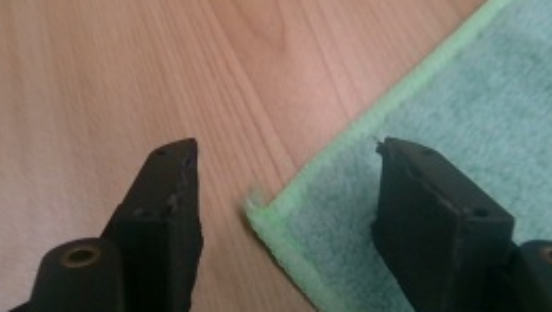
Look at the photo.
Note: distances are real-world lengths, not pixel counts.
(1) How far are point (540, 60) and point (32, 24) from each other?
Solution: 6.2 inches
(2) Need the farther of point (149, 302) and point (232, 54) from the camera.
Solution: point (232, 54)
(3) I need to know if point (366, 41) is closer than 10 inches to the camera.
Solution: yep
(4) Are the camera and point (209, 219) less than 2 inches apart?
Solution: nope
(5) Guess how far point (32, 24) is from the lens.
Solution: 5.8 inches
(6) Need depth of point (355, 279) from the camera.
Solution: 4.5 inches
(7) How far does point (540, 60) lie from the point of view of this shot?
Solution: 5.3 inches
